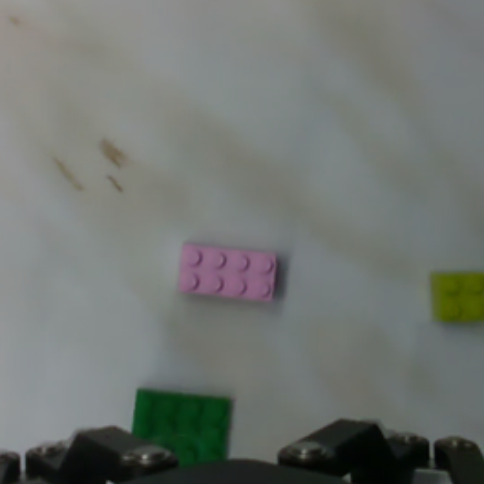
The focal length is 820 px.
1. Does the pink brick at (223, 273) measure wider than 3 centimeters across? True or false?
False
2. Let me know the length of the pink brick at (223, 273).
Around 3.1 centimeters
3. How far is the pink brick at (223, 273) to the green brick at (178, 420)?
Around 5.3 centimeters
4. Estimate how far from the lens the pink brick at (223, 273) is.
Around 27.5 centimeters
